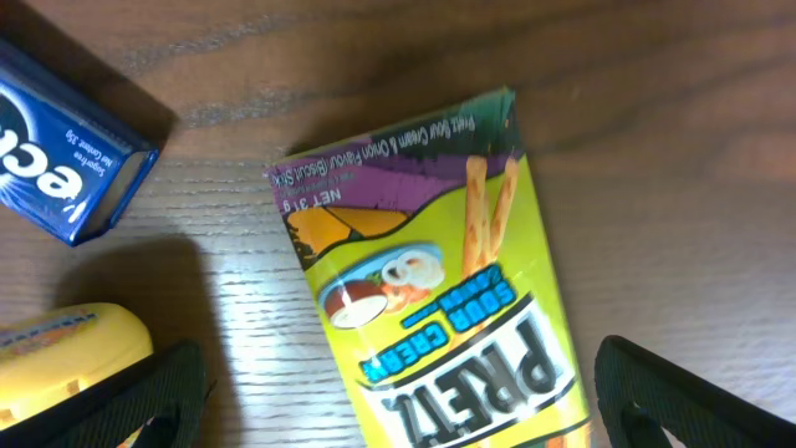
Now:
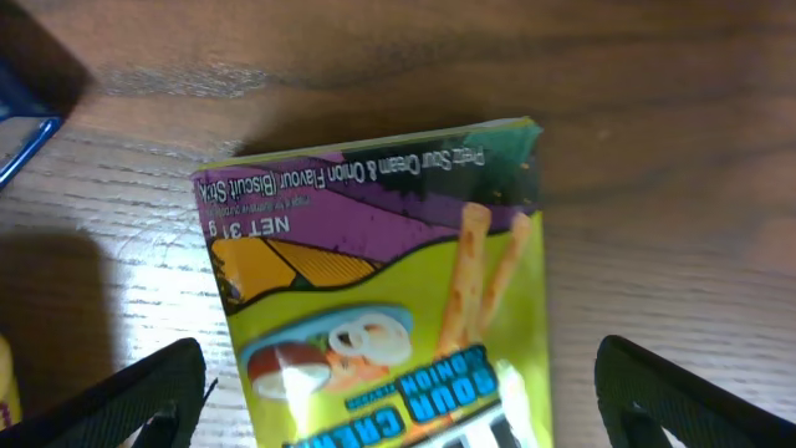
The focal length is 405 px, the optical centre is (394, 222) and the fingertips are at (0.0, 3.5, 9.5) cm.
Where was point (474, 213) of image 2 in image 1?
[474, 164]
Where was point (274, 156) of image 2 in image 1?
[321, 147]
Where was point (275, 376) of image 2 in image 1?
[346, 309]
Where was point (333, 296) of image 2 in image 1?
[380, 242]
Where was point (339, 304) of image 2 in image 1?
[386, 247]
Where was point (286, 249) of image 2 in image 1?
[341, 212]
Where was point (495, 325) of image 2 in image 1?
[505, 246]
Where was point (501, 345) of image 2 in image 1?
[513, 261]
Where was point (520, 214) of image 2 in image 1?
[509, 159]
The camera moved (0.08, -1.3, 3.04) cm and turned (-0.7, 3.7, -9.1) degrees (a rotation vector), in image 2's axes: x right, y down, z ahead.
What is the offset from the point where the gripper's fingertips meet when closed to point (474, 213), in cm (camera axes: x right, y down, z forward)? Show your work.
Match in image 1: (474, 164)
Lens distortion: small
Corrected for the turn = (474, 164) rotated by (0.7, -3.7, 9.1) degrees = (456, 171)
Disparity in y = 171 − 213 = -42 px
Pixels from centre = 171 − 222 = -51 px
Depth = (focal length × move down − pixels from centre × move ahead) / disparity = (405 × (-1.3) − (-51) × 3.04) / (-42) = (-526.5 − (-155.04)) / (-42) = -371.46 / (-42) = 8.8 cm
Right of the camera = (x − centre x) × depth / focal length = (474 − 394) × 8.8 / 405 = 1.7 cm
Down from the camera = (y − centre y) × depth / focal length = (213 − 222) × 8.8 / 405 = -0.2 cm
From the fingertips = (right, down, depth) − fingertips = (1.7, -0.2, 8.8) − (0.0, 3.5, 9.5) = (1.7, -3.7, -0.7) cm
Would closing now pinch that exact spot? no
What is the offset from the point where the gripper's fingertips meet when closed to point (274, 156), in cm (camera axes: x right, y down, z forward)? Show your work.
Match in image 1: (321, 147)
Lens distortion: small
Corrected for the turn = (321, 147) rotated by (0.7, -3.7, 9.1) degrees = (307, 128)
Disparity in x = 307 − 274 = 33 px
Pixels from centre = 307 − 394 = -87 px
Depth = (focal length × move right − pixels from centre × move ahead) / disparity = (405 × 0.08 − (-87) × 3.04) / 33 = (32.4 − (-264.48)) / 33 = 296.88 / 33 = 9.0 cm
Right of the camera = (x − centre x) × depth / focal length = (274 − 394) × 9.0 / 405 = -2.7 cm
Down from the camera = (y − centre y) × depth / focal length = (156 − 222) × 9.0 / 405 = -1.5 cm
From the fingertips = (right, down, depth) − fingertips = (-2.7, -1.5, 9.0) − (0.0, 3.5, 9.5) = (-2.7, -5.0, -0.5) cm
Would closing now pinch that exact spot? no
